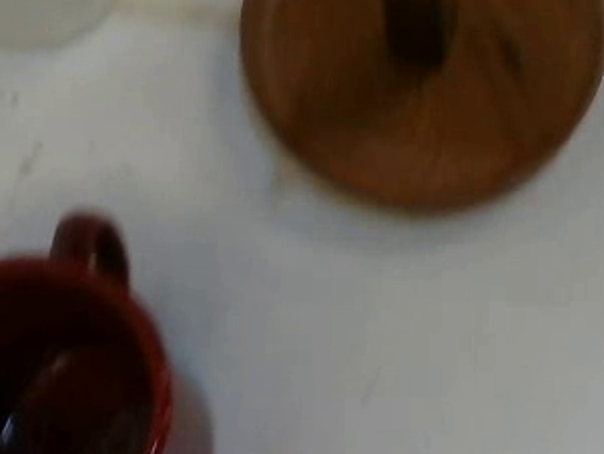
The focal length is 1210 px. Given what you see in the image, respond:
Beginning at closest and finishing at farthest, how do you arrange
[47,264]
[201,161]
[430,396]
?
1. [47,264]
2. [430,396]
3. [201,161]

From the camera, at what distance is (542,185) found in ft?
1.596

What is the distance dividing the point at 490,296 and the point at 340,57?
0.380 feet

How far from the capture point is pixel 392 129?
490mm

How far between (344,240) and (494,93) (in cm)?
8.5

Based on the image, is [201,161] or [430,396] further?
[201,161]

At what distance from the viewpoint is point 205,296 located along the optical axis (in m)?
0.494

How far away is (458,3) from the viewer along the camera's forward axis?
1.651ft

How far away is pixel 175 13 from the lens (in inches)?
21.35

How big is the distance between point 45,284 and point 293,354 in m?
0.104

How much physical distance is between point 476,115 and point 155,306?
151 mm

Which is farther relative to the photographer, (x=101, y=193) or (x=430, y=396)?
(x=101, y=193)

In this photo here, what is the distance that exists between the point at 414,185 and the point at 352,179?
2.5cm

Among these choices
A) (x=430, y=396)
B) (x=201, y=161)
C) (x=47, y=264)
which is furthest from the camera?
(x=201, y=161)

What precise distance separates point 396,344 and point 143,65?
0.167 m

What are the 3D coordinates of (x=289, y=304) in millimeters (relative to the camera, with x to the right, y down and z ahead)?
(-5, 31, 487)

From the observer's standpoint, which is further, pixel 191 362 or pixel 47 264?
pixel 191 362

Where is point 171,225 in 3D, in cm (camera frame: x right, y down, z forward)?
(-5.3, 0.0, 50.7)

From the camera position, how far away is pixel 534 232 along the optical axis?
480mm

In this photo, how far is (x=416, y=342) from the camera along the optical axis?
472mm

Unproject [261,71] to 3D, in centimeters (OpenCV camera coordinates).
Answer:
(-1.6, -6.3, 50.1)

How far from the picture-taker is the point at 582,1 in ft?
1.620

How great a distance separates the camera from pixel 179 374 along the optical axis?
1.587 ft
